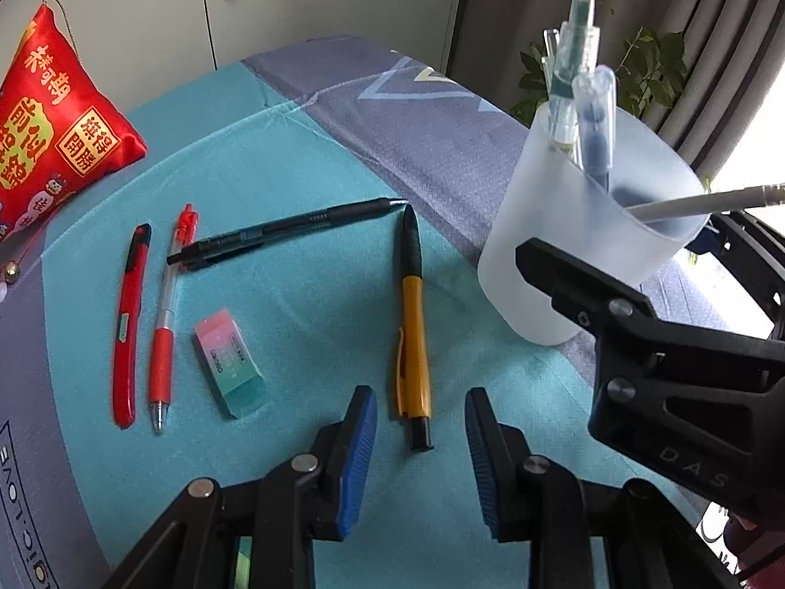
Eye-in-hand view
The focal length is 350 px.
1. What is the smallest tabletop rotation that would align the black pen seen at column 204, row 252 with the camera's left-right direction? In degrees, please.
21
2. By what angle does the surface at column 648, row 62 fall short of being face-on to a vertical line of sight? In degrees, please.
80
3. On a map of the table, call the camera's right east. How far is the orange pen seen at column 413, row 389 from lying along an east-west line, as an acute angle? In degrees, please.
89
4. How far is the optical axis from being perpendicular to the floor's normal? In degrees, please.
59
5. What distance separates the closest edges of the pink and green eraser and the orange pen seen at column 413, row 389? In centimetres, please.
5.4
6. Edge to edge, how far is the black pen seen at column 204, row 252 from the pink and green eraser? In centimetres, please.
3.3
